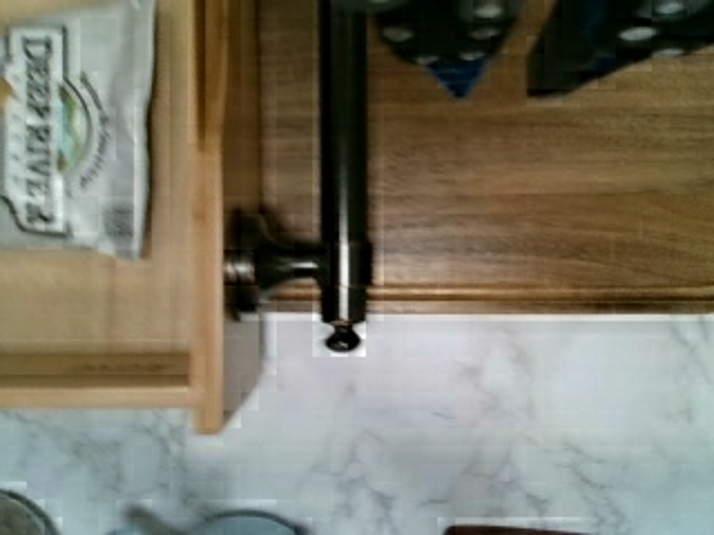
[request] Work out how far the brown rounded tray at (576, 201) is from the camera's viewpoint. Tell me briefly.
[reply] Roughly 35.9cm.
[request] depth of point (239, 455) relative to point (92, 161), how much more
Tell me briefly.
[reply] Around 6.0cm, I think.
[request] Estimate the camera's range to the dark bar handle at (344, 168). Tell me briefly.
[reply] The dark bar handle at (344, 168) sits about 29.5cm away.
[request] What depth would a depth sensor at the camera report for point (382, 212)? Tell me briefly.
[reply] Depth: 36.5cm.
[request] distance camera point (621, 168)
Tell me briefly.
[reply] Around 35.7cm.
[request] Let me know whether point (259, 125) is farther from the camera than 68cm.
[reply] No
